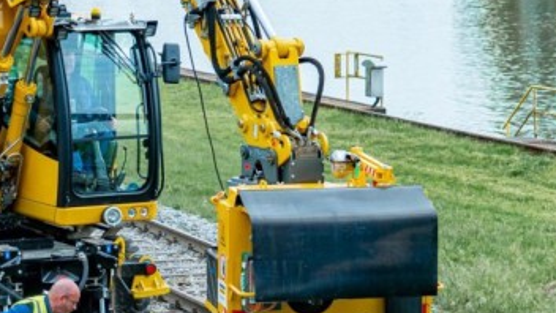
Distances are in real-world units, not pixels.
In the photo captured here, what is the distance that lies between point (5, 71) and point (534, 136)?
72.1ft

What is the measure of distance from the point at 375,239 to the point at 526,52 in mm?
48869

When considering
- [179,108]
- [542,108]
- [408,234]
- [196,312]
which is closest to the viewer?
[408,234]

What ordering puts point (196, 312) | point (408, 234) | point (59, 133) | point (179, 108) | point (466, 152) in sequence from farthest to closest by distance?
point (179, 108) > point (466, 152) > point (196, 312) > point (59, 133) > point (408, 234)

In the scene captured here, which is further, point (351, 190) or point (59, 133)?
point (59, 133)

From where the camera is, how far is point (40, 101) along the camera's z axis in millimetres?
14937

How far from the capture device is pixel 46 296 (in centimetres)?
1168

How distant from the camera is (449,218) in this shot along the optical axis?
2361cm

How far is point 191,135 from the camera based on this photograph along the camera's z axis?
107 ft

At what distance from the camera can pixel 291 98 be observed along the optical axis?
1134 cm

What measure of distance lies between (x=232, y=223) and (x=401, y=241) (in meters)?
1.08

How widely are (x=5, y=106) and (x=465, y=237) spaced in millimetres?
8391

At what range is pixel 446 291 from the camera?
61.0 ft

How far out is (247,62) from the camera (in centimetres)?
1146

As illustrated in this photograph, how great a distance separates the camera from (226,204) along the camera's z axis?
11.3 m

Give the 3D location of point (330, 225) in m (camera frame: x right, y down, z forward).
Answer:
(0.32, 0.42, 10.98)

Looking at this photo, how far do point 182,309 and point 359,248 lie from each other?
282 inches

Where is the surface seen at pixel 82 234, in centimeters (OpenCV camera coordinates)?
(-173, 69, 1575)

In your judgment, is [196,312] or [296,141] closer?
[296,141]

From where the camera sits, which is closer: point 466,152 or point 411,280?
point 411,280

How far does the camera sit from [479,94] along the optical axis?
48703mm

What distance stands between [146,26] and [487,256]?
7339mm

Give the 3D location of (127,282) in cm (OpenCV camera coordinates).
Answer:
(-127, 106, 1502)
